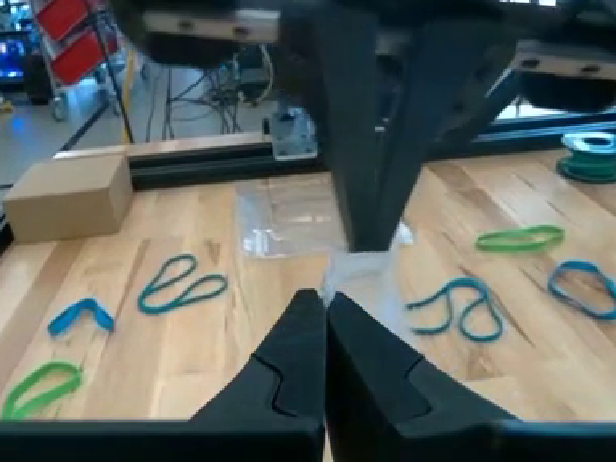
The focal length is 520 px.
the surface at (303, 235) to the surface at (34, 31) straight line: 357.9 cm
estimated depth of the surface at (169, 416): 30.7 cm
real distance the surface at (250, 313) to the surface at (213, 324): 2.9 cm
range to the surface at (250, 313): 39.3 cm
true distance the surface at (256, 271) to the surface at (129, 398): 15.7 cm
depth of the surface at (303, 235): 49.2 cm
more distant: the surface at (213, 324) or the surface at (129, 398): The surface at (213, 324)
